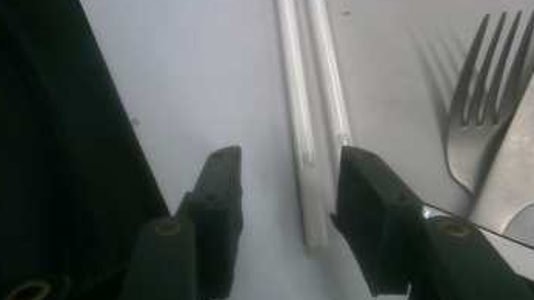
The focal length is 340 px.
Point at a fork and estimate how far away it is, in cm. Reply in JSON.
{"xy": [480, 114], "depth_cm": 12.9}
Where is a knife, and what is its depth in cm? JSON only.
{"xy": [525, 170], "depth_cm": 11.9}
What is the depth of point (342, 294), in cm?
12.7
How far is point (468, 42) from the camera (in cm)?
13.3
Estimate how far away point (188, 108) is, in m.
0.136
